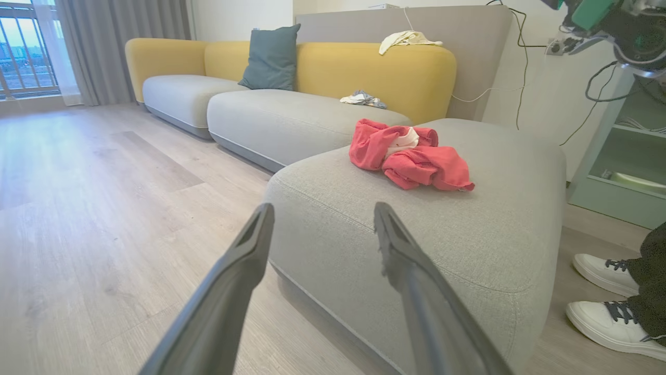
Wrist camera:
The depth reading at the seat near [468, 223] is 40.0 centimeters.
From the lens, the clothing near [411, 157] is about 45.9 centimeters away.
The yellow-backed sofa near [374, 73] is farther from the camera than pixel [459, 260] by 104.3 centimeters.
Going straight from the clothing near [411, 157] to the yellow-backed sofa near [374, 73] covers 108.3 centimeters.
